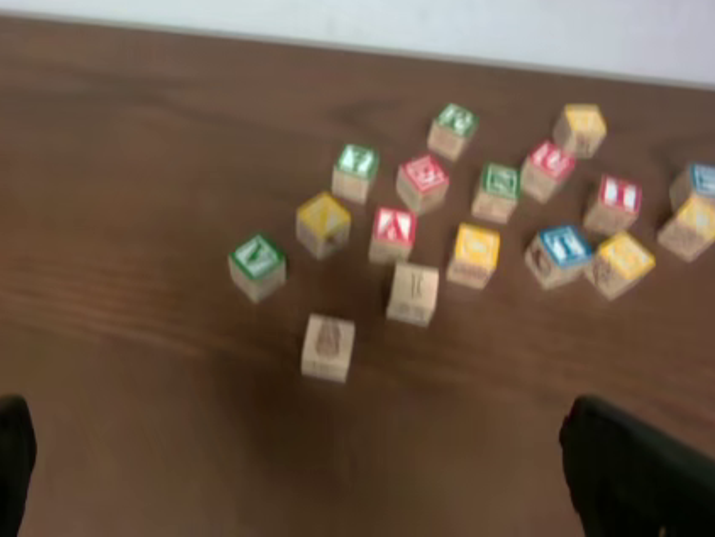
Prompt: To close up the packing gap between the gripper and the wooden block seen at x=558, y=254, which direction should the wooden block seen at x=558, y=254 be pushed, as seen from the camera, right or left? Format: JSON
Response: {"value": "left"}

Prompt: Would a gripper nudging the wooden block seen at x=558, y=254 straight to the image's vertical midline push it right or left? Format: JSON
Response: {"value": "left"}

